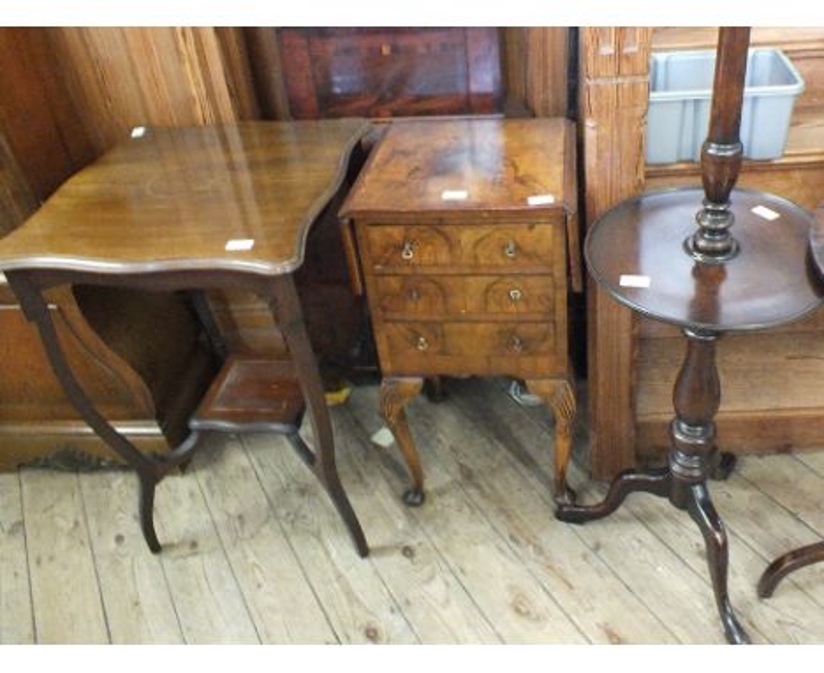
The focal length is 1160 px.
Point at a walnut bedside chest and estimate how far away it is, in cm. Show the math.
Location: (470, 263)
Opposite edges: (421, 499), (460, 118)
Size in the image = sqrt((460 - 421)^2 + (499 - 118)^2) = 383 px
True size: about 70.1 cm
Depth = focal length * true size / size in the image = 1160 * 70.1 / 383 = 212.3 cm
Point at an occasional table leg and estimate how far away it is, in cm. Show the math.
Location: (684, 471)
Opposite edges: (687, 330), (729, 640)
Size in the image = sqrt((729 - 687)^2 + (640 - 330)^2) = 313 px
True size: about 58.2 cm
Depth = focal length * true size / size in the image = 1160 * 58.2 / 313 = 215.7 cm
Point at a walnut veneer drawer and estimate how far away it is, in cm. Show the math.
Location: (462, 247)
Opposite edges: (367, 245), (555, 247)
Size in the image = sqrt((555 - 367)^2 + (247 - 245)^2) = 188 px
True size: about 33.7 cm
Depth = focal length * true size / size in the image = 1160 * 33.7 / 188 = 207.9 cm
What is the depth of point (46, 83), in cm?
247.2
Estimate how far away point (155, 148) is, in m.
2.364
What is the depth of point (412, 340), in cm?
221.1
